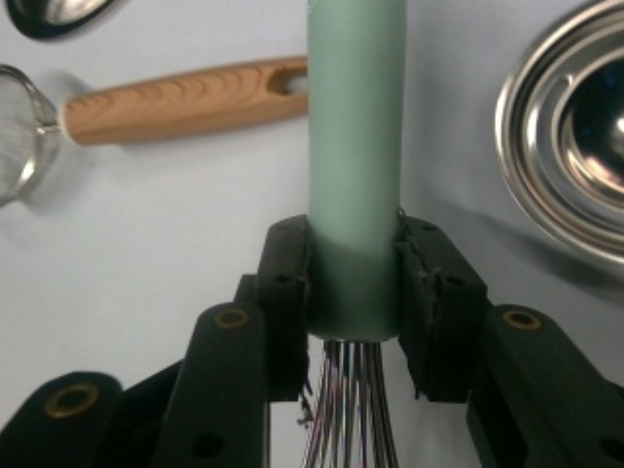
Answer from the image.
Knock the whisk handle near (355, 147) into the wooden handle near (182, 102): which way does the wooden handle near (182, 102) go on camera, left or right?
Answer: left
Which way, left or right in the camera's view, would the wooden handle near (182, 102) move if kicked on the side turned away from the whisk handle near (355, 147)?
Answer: right
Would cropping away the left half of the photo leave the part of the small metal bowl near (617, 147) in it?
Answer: yes
